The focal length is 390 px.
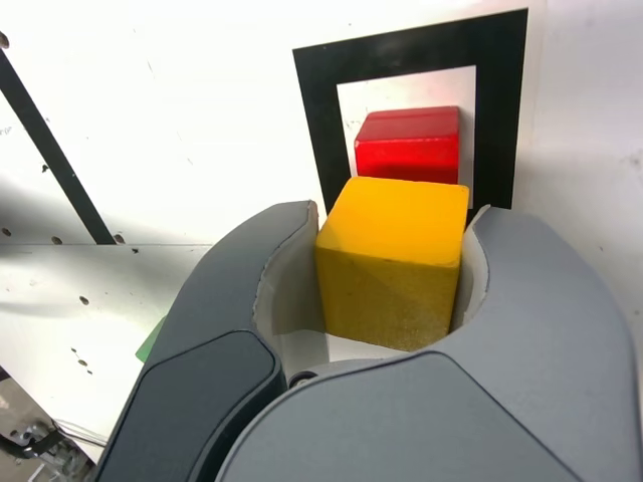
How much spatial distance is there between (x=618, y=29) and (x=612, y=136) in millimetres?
42

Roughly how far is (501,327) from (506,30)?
0.462 ft

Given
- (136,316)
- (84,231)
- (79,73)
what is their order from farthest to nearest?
(136,316)
(84,231)
(79,73)

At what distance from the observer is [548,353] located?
61 millimetres

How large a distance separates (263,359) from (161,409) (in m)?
0.018

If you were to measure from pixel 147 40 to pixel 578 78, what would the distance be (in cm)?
19.9

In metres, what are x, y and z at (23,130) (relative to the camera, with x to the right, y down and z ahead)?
(-0.191, -0.073, 0.252)

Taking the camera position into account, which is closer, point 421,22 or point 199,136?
point 421,22

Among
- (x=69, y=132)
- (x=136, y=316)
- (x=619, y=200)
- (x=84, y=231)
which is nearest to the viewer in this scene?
(x=619, y=200)

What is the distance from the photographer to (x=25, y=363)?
465 mm

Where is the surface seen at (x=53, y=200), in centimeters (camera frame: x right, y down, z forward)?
(-19.3, -3.0, 28.4)

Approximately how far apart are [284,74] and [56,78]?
139 millimetres

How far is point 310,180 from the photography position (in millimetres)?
218

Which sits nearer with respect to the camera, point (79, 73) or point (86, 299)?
point (79, 73)

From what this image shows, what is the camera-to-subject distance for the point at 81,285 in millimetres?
338

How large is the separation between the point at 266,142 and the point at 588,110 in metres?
0.150

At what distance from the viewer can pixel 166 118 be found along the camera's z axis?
0.219 m

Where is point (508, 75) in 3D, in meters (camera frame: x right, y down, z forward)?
(0.080, -0.070, 0.164)

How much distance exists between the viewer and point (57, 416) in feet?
1.776

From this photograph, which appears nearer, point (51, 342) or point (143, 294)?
point (143, 294)

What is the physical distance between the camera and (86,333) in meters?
0.385

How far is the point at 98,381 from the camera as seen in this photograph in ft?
1.448

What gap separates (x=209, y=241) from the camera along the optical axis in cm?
26.6
